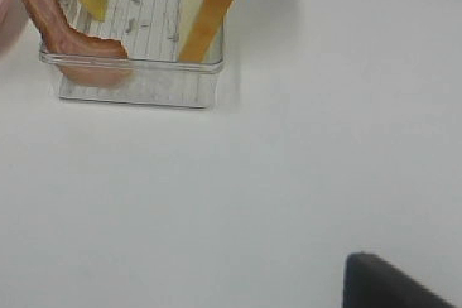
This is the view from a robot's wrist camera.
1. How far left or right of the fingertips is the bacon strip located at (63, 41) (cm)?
Left by 5 cm
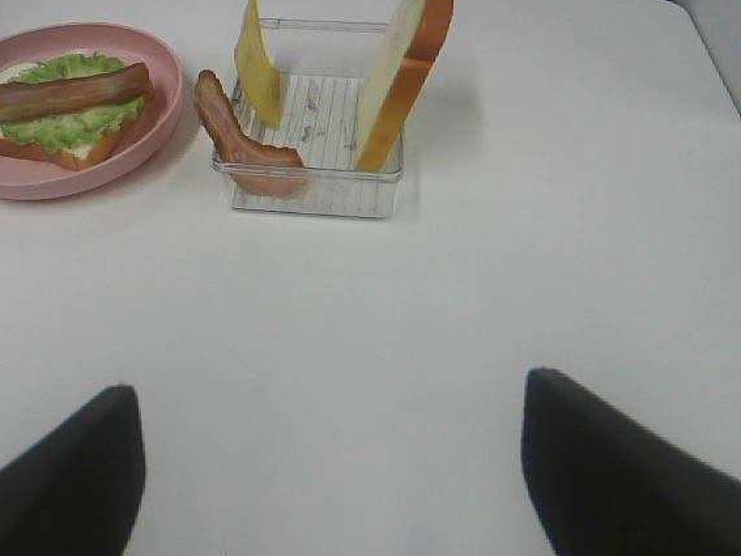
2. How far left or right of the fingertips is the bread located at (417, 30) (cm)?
Right by 7 cm
